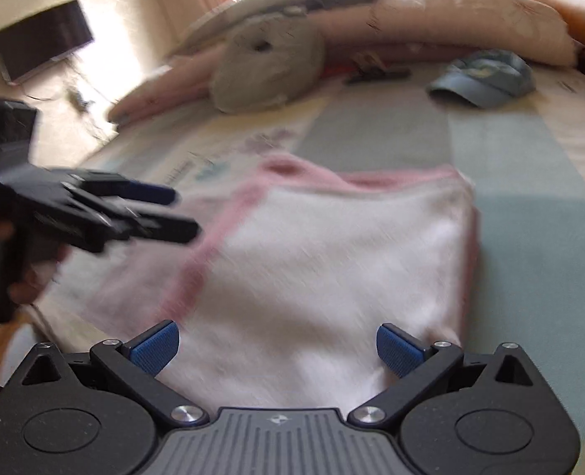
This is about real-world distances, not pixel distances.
What is the distance between pixel (48, 231) and pixel (153, 108), measured point to point? 121.2 cm.
Which object, pixel (410, 22) or pixel (97, 350), has more distance to the camera? Pixel (410, 22).
What's the depth to pixel (191, 80)? 101.4 cm.
